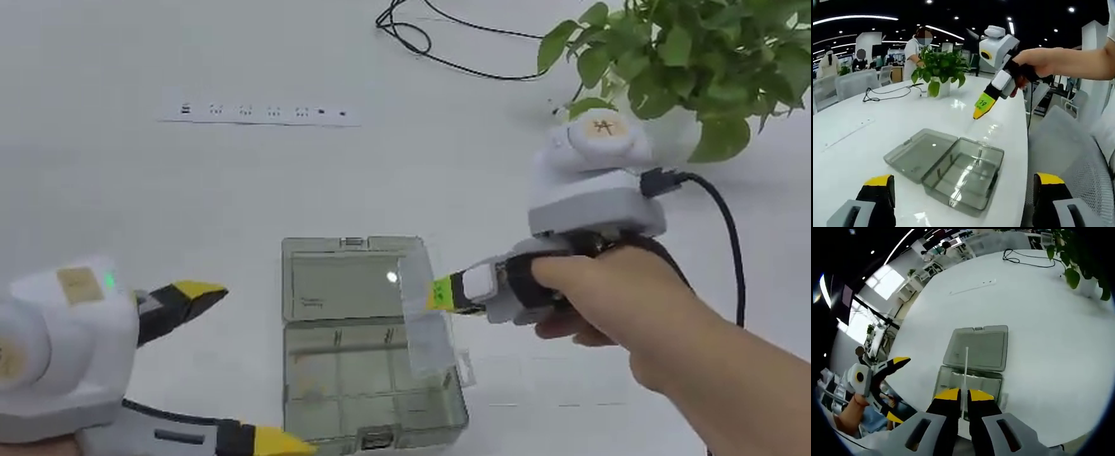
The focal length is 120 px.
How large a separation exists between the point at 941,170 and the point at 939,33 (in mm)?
5727

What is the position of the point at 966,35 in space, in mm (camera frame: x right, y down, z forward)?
(41, -1284, 1750)

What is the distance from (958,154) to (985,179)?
97 mm

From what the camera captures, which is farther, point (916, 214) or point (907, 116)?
point (907, 116)

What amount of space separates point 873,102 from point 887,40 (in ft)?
17.68

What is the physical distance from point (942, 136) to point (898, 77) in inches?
172.50

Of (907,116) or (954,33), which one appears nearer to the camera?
(907,116)

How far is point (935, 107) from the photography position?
594 millimetres

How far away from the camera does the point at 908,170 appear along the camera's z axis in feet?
0.69

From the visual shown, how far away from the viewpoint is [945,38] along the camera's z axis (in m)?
4.78

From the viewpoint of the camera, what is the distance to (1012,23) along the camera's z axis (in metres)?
3.34

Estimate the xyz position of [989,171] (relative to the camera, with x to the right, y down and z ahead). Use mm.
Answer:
(59, 135, 261)

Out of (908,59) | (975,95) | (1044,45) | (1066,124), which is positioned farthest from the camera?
(1044,45)

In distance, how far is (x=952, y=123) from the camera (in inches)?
18.28

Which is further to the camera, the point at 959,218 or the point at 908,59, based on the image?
the point at 908,59

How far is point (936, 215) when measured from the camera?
15.4 centimetres

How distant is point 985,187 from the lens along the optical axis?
0.22 m

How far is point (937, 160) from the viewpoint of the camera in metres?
0.25

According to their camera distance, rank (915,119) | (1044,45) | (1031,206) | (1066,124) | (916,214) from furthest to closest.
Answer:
(1044,45) > (915,119) > (1066,124) > (1031,206) > (916,214)

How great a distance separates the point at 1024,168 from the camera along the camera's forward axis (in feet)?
0.90

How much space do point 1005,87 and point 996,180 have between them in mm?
198

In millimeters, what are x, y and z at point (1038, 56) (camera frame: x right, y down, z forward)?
(141, -110, 185)

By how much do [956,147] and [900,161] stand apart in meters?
0.14
